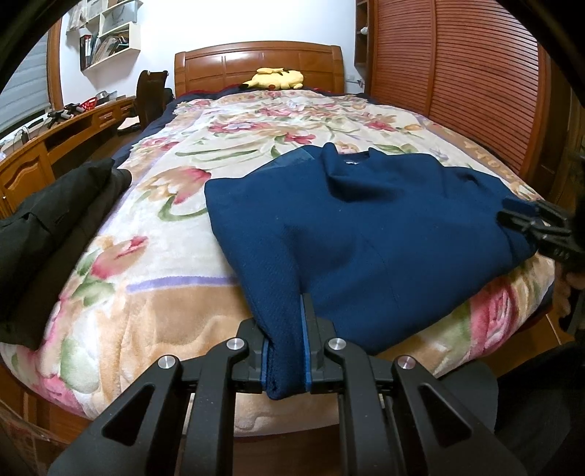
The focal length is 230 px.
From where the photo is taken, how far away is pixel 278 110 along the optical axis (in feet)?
3.114

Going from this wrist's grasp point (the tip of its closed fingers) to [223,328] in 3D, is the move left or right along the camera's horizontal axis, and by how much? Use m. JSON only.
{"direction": "left", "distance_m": 0.045}

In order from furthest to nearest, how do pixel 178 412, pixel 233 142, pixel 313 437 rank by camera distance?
pixel 233 142, pixel 313 437, pixel 178 412

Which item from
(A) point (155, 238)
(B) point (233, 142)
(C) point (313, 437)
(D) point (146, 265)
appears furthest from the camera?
(B) point (233, 142)

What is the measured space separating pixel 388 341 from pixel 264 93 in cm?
165.1

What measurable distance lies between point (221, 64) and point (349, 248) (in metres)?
1.951

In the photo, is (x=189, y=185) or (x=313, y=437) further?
(x=189, y=185)

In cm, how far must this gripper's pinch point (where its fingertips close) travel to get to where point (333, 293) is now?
2.9

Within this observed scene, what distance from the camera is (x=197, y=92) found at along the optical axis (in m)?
1.285

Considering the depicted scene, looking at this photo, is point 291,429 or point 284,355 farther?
point 291,429

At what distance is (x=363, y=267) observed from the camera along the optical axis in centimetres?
14.2

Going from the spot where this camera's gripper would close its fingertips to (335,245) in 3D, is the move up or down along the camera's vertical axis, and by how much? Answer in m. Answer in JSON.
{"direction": "up", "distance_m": 0.035}

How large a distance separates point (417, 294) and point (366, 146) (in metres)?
0.503

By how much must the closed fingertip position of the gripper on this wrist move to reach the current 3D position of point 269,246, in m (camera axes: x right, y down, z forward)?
(-0.010, -0.034, 0.004)

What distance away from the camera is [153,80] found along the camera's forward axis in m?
0.881

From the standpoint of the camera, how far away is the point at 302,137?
0.555 meters

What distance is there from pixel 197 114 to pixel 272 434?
1321mm

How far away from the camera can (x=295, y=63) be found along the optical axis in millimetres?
1425

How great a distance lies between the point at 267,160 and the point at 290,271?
0.352 m

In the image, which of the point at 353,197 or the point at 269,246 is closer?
the point at 269,246

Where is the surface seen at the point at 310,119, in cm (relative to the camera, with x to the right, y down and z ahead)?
(8.4, -45.2, 71.7)

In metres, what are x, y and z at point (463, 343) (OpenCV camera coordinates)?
(0.154, 0.085, 0.139)

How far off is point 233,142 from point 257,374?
0.561 meters

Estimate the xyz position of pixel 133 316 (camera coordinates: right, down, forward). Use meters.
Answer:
(-0.128, 0.059, 0.149)

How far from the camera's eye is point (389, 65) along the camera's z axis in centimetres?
108.7

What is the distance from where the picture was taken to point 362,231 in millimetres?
166

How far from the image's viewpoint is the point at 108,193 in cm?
28.9
